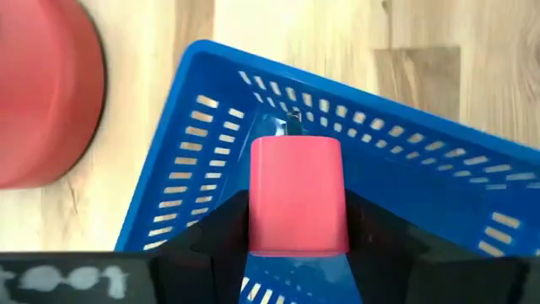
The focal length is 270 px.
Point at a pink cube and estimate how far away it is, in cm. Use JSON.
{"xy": [297, 189], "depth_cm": 8.9}
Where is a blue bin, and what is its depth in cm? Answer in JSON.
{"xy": [449, 176], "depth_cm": 12.2}
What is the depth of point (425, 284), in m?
0.056
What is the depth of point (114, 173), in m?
0.178
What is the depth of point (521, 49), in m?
0.126
